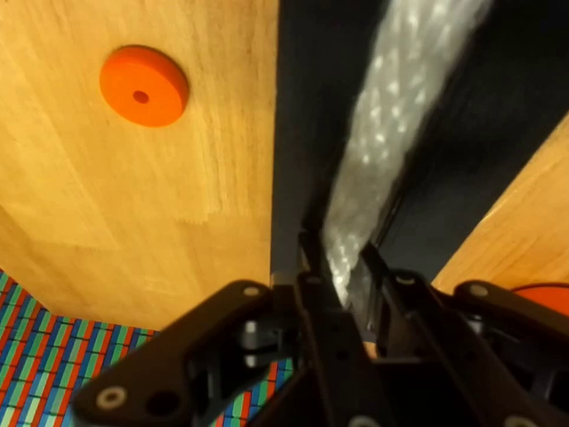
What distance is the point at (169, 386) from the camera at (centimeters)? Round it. 8cm
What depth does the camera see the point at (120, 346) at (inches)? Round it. 32in
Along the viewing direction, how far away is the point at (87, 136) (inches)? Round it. 9in
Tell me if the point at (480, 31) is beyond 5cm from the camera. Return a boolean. True
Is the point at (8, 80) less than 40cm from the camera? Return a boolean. True
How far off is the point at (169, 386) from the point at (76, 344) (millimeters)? 838mm
